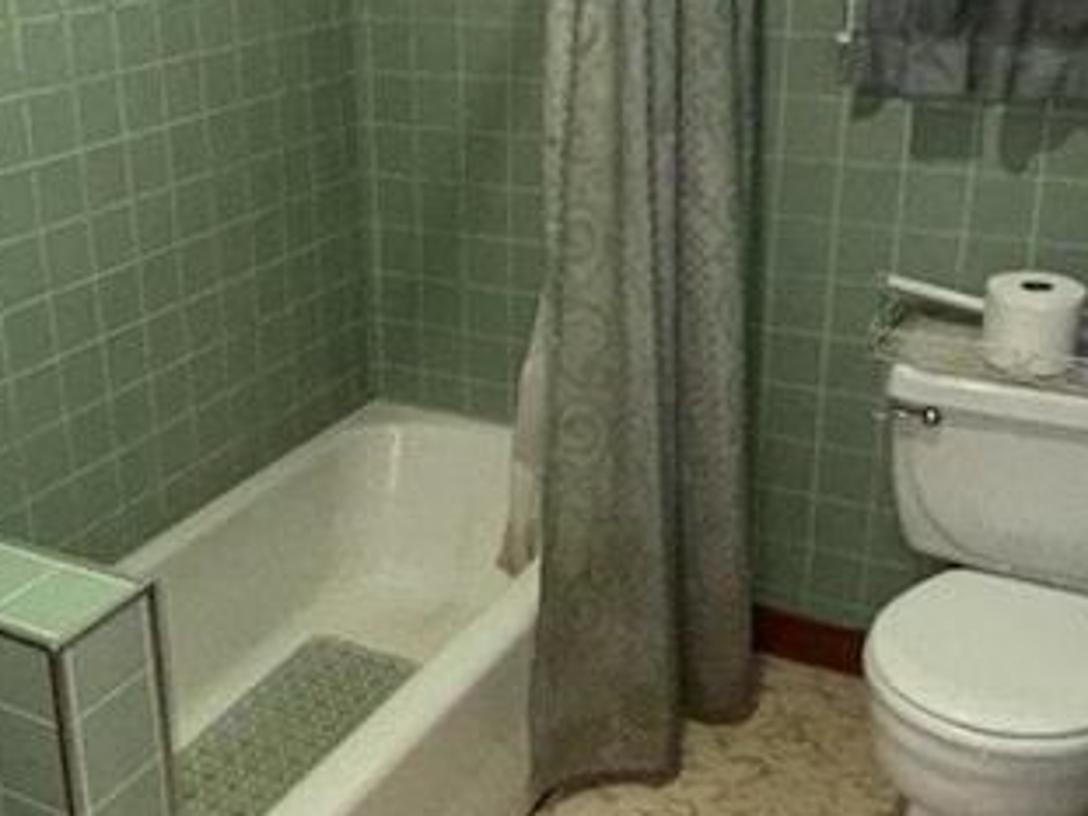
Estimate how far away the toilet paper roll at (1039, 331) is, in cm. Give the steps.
Edge pixels: (1033, 271), (1033, 379)
True span ~ 15.9 cm
Span in the image = 379 - 271 = 108 px
Focal length ~ 1400 px
Depth = focal length * true span / span in the image = 1400 * 15.9 / 108 = 206.1 cm
